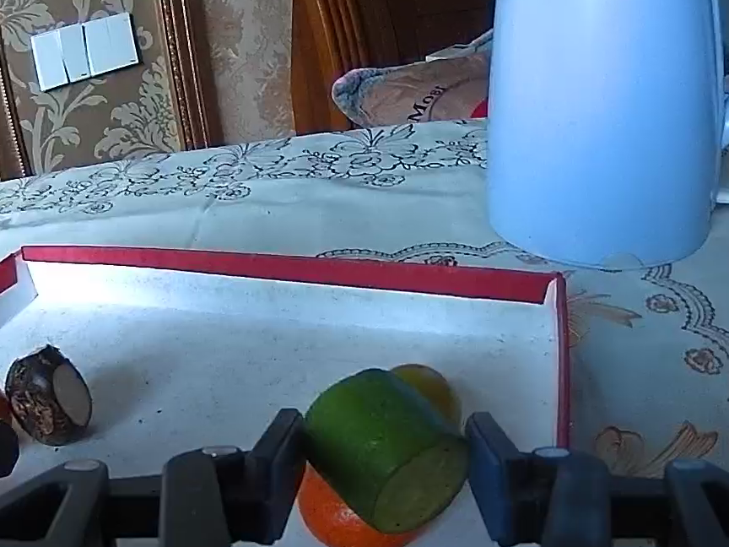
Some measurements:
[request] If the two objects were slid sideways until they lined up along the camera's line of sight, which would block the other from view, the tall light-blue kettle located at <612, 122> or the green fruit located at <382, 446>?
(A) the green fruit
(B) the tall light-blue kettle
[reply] (A) the green fruit
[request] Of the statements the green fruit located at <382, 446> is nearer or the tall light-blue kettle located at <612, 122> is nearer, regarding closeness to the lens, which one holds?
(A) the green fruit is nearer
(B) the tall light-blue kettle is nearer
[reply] (A) the green fruit is nearer
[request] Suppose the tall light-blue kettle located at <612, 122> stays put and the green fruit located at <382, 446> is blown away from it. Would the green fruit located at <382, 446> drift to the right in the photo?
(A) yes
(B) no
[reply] (B) no
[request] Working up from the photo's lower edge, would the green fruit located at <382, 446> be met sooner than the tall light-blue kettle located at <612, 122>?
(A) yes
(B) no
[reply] (A) yes
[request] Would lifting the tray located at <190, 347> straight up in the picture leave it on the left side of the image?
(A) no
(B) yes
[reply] (B) yes
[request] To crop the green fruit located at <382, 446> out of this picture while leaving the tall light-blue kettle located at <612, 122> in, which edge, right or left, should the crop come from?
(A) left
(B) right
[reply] (A) left
